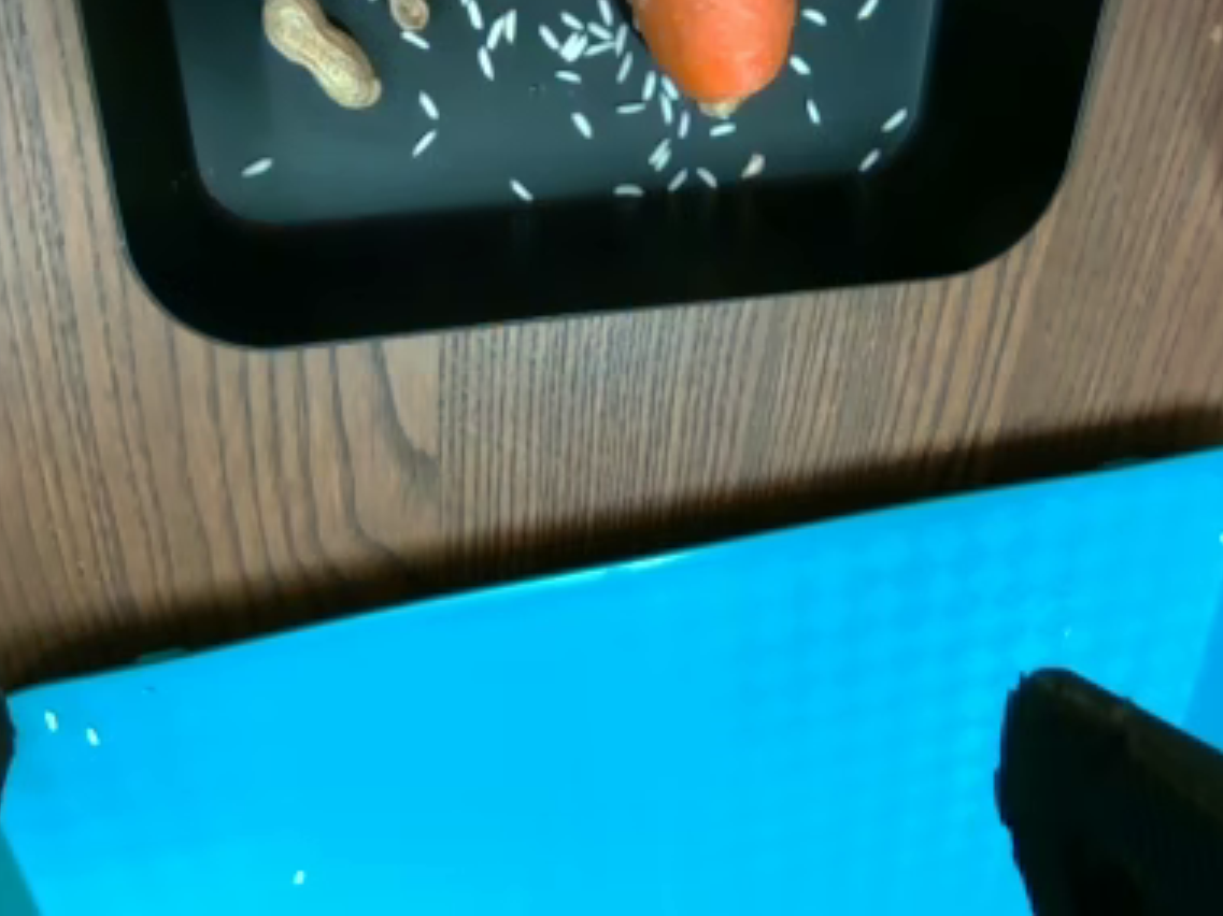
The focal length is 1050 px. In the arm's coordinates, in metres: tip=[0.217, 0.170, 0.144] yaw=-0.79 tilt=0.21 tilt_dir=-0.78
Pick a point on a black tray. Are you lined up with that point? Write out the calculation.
Black tray: at (385, 243)
Where the gripper would land: (361, 195)
Error right in the picture ≈ 0.004 m
Error up in the picture ≈ -0.009 m
Picture right, in the arm's axes = (cos(yaw), sin(yaw)) = (cos(-0.79), sin(-0.79)) = (0.704, -0.710)
Picture up, in the arm's axes = (-sin(yaw), cos(yaw)) = (0.710, 0.704)
Move = error right * picture right + error up * picture up = 0.004 * (0.704, -0.710) + (-0.009) * (0.710, 0.704) = (-0.004, -0.009) m
Goal = tip + move = (0.217, 0.170) + (-0.004, -0.009) = (0.213, 0.161) m
Length of the move = sqrt((-0.004)^2 + (-0.009)^2) = 0.010 m
Lined up (within 0.02 m)? 0.010 < 0.02, so yes
